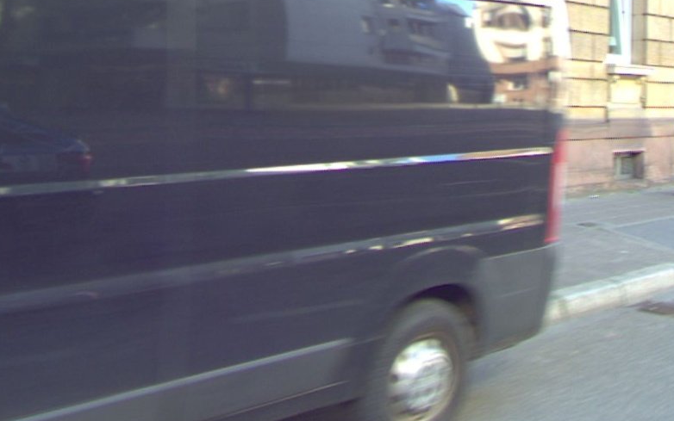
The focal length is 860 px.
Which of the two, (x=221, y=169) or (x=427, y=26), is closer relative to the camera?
(x=221, y=169)

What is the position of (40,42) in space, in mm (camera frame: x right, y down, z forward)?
(-889, -480, 2458)

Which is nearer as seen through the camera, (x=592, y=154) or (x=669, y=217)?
(x=669, y=217)

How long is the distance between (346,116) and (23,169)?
4.20 feet

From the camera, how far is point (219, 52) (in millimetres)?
2901

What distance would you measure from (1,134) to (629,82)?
11905mm

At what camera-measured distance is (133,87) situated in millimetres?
2661

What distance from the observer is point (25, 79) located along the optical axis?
2.44 m

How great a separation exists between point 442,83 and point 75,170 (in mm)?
1703

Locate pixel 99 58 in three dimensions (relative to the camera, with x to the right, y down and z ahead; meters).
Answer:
(-0.74, -0.45, 2.59)

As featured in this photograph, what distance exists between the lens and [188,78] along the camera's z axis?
2778 mm

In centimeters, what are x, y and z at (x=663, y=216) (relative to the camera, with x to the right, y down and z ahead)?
(371, 4, 1023)

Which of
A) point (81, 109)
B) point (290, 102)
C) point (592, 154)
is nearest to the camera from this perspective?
point (81, 109)

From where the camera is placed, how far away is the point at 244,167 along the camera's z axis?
3035 mm

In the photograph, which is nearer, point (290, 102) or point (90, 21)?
point (90, 21)

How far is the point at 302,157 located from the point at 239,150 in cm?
29

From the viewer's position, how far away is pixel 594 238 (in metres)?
8.76

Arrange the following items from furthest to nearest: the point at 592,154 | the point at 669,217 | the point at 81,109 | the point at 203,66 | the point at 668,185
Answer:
the point at 668,185 → the point at 592,154 → the point at 669,217 → the point at 203,66 → the point at 81,109

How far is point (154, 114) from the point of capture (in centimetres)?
275

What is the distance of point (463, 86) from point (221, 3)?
4.34 ft

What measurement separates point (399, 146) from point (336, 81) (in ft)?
1.37

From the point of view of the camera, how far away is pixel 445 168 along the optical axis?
146 inches

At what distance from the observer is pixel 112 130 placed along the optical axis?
2.65 metres
